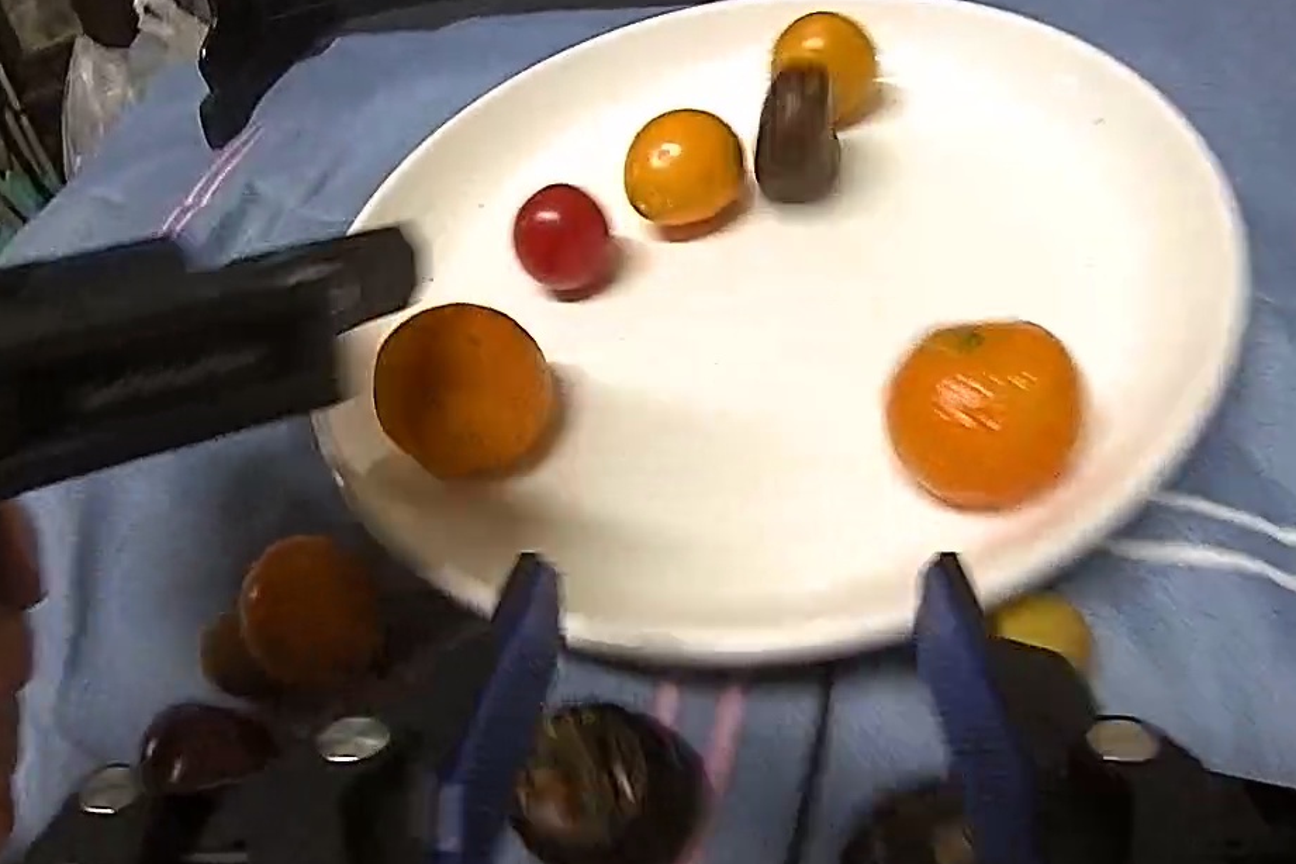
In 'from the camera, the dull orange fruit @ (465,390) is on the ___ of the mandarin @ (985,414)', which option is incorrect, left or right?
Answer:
Right
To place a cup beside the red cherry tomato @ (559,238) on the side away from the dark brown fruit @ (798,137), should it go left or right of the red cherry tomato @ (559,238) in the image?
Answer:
Left
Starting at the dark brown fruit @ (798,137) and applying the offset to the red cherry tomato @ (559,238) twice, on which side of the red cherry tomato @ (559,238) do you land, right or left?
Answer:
Left
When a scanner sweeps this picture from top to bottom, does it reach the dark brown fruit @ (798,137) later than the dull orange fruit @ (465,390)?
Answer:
No
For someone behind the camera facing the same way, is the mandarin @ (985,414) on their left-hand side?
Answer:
No
